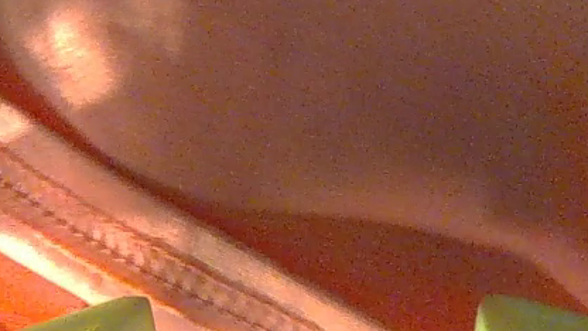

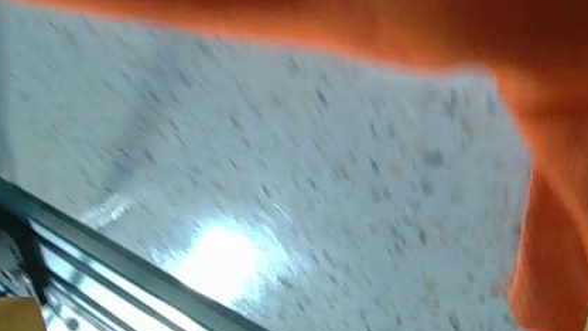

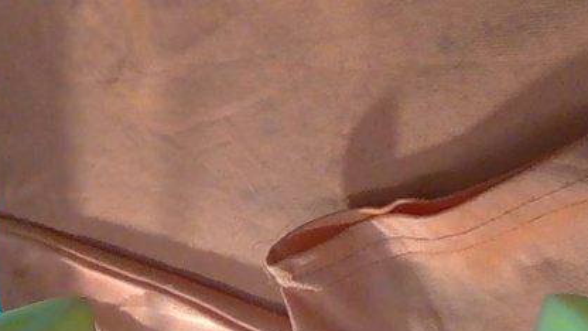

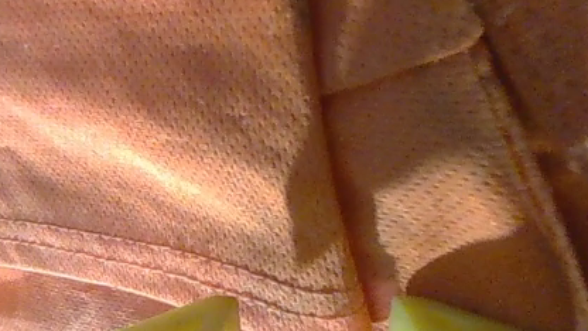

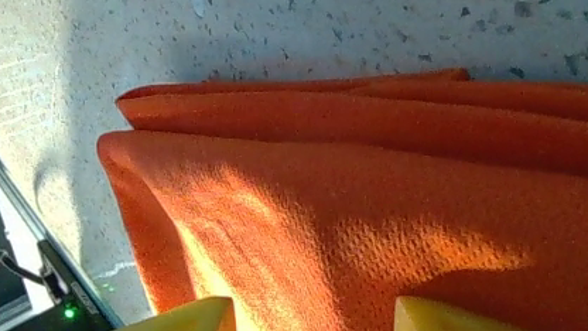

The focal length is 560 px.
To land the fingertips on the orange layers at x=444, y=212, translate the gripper 2.0 cm right, 2.0 cm up and 0.4 cm forward.
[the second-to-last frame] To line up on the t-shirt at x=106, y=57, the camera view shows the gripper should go up.
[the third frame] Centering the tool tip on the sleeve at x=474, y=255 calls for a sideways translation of 5.8 cm right.
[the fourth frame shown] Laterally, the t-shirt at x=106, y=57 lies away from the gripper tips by 3.3 cm left.
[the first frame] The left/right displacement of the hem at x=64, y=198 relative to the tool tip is 4.8 cm left.
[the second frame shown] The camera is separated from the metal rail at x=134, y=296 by 28.5 cm.
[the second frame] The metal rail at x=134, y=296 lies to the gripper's left.
